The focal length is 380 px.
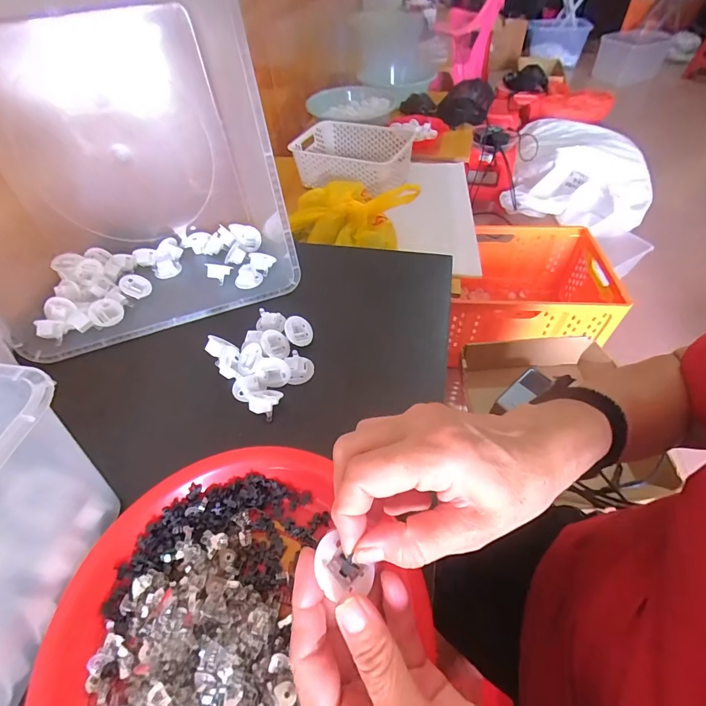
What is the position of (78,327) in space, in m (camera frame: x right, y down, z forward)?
(-0.292, -0.027, 0.405)

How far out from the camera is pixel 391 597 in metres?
0.188

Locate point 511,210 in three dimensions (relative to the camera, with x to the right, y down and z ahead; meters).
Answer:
(0.725, -0.654, 1.741)

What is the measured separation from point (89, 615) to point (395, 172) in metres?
1.023

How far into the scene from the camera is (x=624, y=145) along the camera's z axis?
5.758 ft

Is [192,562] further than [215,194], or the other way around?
[215,194]

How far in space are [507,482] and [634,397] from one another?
175mm

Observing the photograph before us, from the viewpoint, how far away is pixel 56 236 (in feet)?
1.518

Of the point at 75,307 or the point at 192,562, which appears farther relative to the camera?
the point at 75,307

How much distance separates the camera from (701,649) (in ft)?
0.664

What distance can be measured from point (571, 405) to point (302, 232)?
0.775 m

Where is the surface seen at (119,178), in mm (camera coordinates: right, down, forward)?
(-288, -214, 468)

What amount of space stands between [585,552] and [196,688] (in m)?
0.295

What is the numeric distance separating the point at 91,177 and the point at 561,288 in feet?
4.832

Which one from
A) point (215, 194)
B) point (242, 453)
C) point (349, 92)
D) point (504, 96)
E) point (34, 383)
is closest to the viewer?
point (34, 383)

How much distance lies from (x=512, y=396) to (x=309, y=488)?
0.569 meters

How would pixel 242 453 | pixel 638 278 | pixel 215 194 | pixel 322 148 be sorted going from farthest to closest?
pixel 638 278 > pixel 322 148 > pixel 215 194 > pixel 242 453

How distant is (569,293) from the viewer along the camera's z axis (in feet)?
4.437

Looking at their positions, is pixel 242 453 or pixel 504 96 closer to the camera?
pixel 242 453

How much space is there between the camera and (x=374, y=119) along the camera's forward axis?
50.29 inches

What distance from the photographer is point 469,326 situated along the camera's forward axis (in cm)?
113.8

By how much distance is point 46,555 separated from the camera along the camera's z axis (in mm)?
264

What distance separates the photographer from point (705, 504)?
0.735 ft
